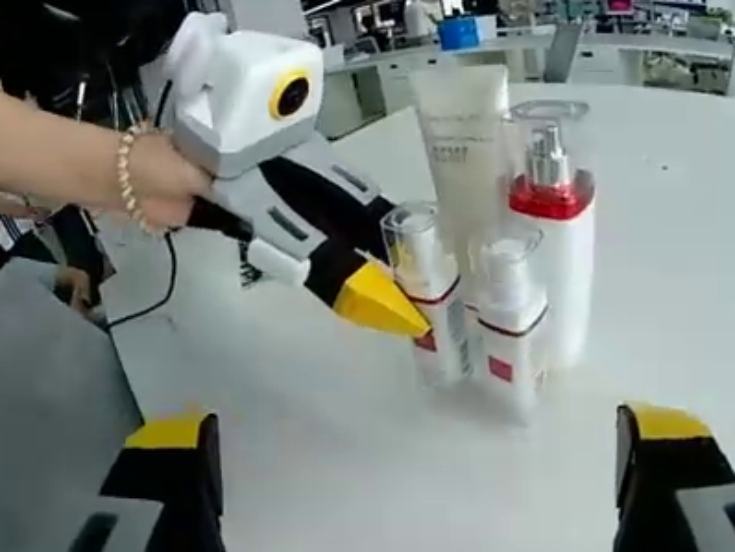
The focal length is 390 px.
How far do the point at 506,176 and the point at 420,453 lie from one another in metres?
0.17

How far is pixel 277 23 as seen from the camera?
3.85 metres

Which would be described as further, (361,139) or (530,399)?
(361,139)

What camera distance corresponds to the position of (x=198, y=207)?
21.9 cm

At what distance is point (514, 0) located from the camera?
406.3 centimetres

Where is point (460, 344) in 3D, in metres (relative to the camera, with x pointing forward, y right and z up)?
(0.210, 0.051, -0.039)

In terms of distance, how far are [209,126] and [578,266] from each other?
0.20m

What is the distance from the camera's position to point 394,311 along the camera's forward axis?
0.19 metres

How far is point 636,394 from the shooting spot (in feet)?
0.62

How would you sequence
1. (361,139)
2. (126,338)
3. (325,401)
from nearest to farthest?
(325,401), (126,338), (361,139)

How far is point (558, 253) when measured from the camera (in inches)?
6.61

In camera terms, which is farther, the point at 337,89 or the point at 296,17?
the point at 296,17

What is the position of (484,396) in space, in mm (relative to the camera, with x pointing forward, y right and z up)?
(232, 73, -78)

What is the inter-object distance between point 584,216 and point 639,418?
10.9 cm

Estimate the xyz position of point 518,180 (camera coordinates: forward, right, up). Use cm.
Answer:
(17.7, 7.4, 4.7)

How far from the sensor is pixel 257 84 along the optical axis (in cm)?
15.7

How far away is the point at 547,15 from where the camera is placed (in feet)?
12.79

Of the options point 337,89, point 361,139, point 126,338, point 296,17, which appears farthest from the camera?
point 296,17

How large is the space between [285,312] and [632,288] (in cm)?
31.0

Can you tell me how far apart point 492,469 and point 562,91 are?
3.137ft

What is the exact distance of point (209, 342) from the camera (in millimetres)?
365

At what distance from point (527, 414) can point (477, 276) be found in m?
0.10

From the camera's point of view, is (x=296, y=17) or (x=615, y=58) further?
(x=296, y=17)
